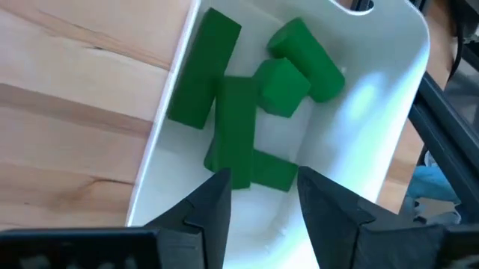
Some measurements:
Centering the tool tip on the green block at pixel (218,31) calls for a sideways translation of 3 cm left.
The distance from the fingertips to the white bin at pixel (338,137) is 10 cm.
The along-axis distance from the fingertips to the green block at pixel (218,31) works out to 7 cm.
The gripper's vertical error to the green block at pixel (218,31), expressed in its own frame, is 6 cm up.
